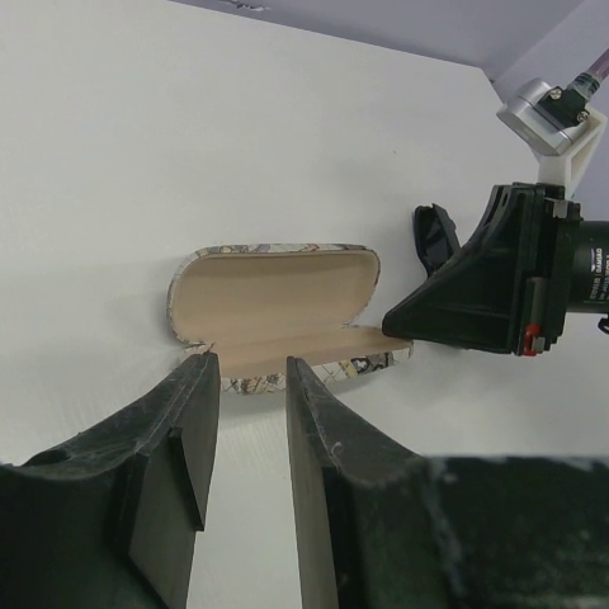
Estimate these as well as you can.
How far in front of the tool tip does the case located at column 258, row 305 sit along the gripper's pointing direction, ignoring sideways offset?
To be level with the case located at column 258, row 305, the gripper must still advance 11.9 centimetres.

